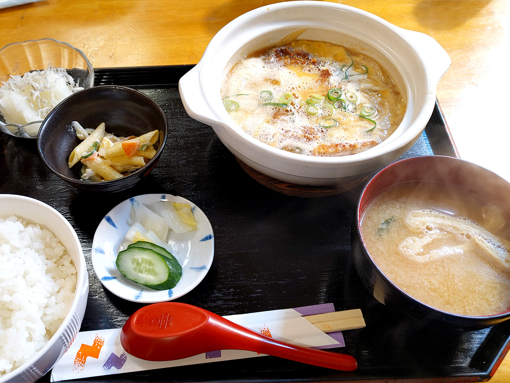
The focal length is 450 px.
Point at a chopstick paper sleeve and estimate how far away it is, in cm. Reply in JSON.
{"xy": [118, 362], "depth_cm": 28.3}
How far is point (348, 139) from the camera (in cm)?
33.2
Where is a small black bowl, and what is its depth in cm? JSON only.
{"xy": [90, 115], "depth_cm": 38.9}
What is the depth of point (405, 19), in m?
0.503
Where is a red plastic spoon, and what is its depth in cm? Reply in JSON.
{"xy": [208, 337], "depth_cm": 27.6}
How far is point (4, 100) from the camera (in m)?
0.396
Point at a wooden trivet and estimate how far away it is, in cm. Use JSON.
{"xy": [298, 188], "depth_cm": 33.6}
